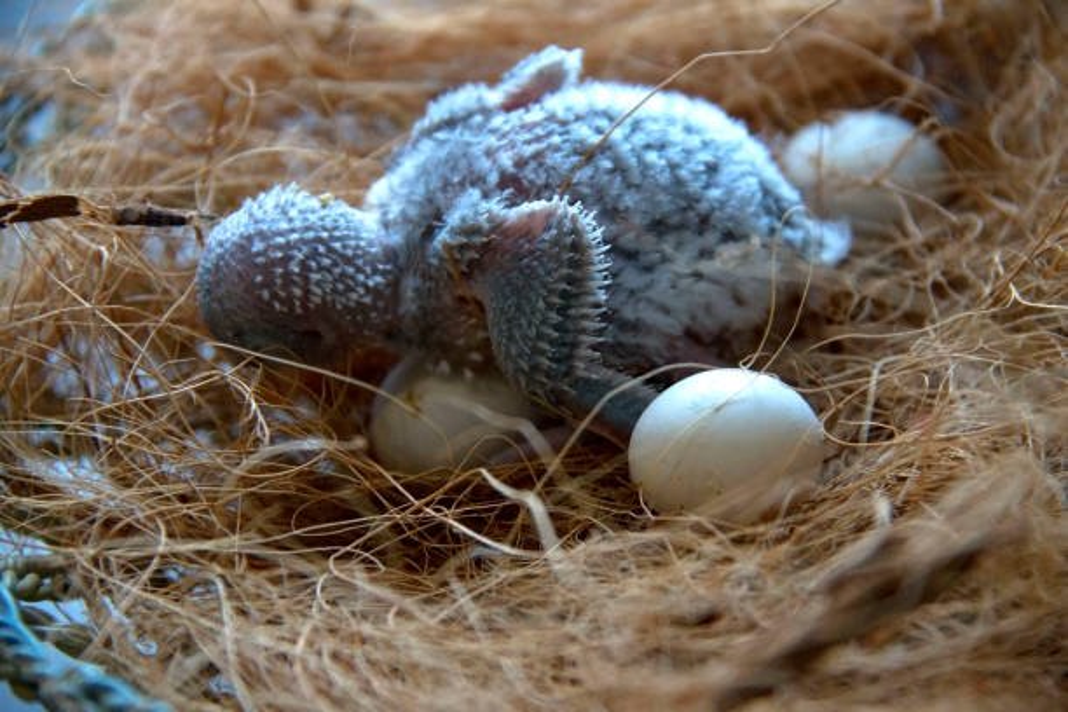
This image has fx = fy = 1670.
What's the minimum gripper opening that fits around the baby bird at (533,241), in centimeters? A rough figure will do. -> I'd estimate 4 cm.
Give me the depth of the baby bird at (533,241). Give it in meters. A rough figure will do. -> Roughly 0.17 m from the viewpoint.
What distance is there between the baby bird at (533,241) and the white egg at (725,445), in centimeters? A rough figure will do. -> That's roughly 3 cm.
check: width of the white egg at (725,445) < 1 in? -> Yes.
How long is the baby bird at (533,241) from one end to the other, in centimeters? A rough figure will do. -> My estimate is 7 cm.
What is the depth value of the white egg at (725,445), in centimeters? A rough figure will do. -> 16 cm or so.
